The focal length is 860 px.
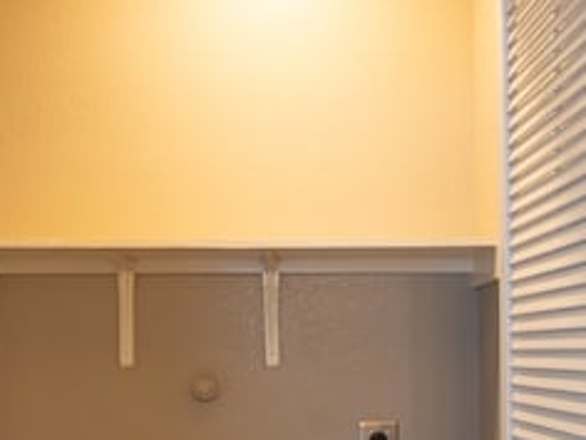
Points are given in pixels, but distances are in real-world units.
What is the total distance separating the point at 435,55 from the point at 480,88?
0.19 metres

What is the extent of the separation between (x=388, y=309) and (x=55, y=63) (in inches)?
49.0

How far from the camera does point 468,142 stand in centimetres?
262

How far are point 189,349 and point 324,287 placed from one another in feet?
1.43

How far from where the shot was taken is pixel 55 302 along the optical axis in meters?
2.51

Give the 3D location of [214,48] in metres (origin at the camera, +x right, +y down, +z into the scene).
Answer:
(-0.24, -0.50, 2.66)

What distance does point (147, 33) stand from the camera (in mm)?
2666

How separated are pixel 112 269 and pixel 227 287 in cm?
34

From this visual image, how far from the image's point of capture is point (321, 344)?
8.23 feet

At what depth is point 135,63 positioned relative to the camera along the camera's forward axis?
2655 millimetres

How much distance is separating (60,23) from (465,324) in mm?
1510

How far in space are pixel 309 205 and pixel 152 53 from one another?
0.66m

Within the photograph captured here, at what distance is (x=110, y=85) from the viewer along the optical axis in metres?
2.65

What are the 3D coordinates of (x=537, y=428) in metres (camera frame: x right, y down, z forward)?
(0.38, 0.33, 1.31)

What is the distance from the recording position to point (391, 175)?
8.56ft

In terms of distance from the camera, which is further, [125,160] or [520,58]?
[125,160]

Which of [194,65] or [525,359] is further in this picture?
[194,65]

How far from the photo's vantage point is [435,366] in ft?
8.20

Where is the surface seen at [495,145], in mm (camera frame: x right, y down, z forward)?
(525, -186, 2299)

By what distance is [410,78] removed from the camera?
2651mm
